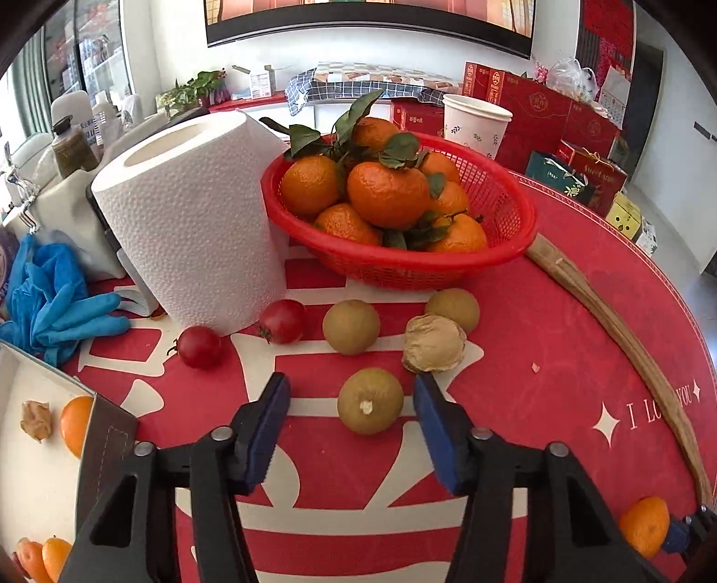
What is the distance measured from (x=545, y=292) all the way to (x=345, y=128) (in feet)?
0.542

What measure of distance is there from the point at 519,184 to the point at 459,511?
0.193 m

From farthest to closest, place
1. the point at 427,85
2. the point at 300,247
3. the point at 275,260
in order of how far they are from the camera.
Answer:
the point at 427,85, the point at 300,247, the point at 275,260

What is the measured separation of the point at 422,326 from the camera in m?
0.116

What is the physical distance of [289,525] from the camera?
80 millimetres

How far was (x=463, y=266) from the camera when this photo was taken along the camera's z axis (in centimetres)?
10.7

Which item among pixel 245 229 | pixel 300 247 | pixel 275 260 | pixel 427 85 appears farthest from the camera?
pixel 427 85

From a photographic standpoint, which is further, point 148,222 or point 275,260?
point 275,260

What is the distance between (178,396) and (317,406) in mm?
74

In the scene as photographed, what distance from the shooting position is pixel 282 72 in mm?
1186

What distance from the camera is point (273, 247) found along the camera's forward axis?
137mm

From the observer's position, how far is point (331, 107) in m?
1.194

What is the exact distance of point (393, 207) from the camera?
4.88 inches

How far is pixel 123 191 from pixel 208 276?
5.4cm

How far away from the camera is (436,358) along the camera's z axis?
4.36 inches

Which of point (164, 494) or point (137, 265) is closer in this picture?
point (164, 494)

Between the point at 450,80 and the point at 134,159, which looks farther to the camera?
the point at 450,80

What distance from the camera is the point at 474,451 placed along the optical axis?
6.6 cm

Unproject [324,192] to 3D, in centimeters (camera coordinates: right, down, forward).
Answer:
(-1.7, -5.3, 14.2)

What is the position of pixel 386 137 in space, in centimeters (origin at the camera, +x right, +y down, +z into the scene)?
(1.6, -8.4, 13.6)

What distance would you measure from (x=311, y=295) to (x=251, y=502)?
0.112m

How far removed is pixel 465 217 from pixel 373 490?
14.5 cm

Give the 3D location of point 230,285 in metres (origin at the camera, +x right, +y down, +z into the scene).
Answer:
(-0.059, -0.003, 0.120)
